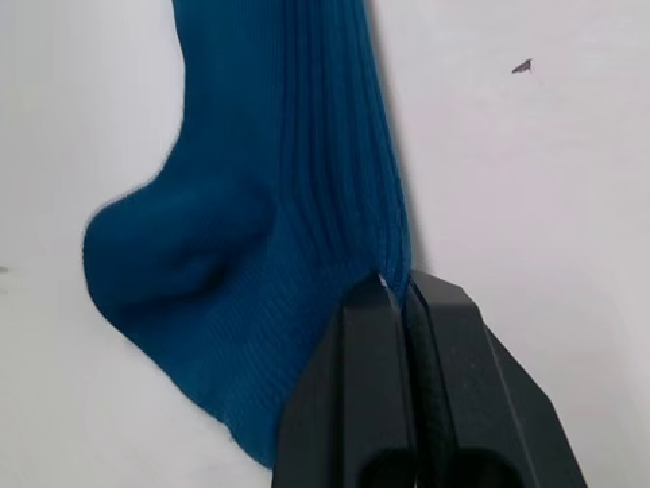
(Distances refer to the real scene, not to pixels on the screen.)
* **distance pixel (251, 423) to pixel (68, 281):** 0.067 m
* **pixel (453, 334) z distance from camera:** 0.070 m
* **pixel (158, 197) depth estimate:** 0.133 m
